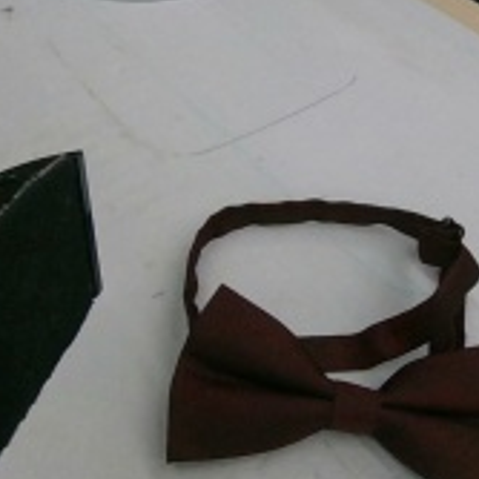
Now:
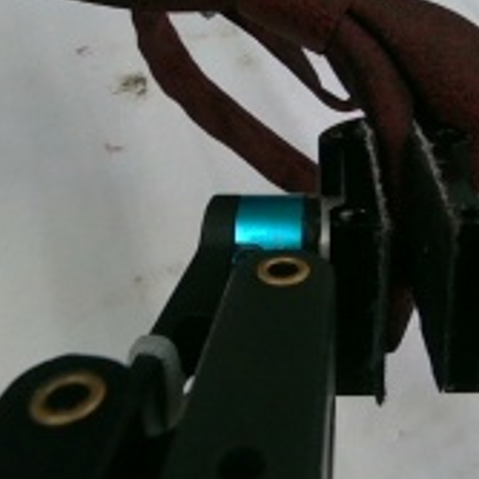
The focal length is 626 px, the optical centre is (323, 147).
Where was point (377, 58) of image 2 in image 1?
moved
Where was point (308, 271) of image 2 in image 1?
on the gripper
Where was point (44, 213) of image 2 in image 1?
out of view
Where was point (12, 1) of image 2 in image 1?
out of view
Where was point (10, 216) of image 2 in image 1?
out of view
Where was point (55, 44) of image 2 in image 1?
out of view
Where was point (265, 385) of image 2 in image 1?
on the gripper
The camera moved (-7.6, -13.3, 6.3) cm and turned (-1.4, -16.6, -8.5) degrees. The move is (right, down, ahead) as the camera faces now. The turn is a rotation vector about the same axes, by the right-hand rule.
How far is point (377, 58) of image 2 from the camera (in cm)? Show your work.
Match in image 1: it moved, so can't triangulate
Estimated depth ≈ 9.8 cm
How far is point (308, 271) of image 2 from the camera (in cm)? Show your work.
Match in image 1: it moves with the camera, so can't triangulate
Estimated depth ≈ 7.0 cm
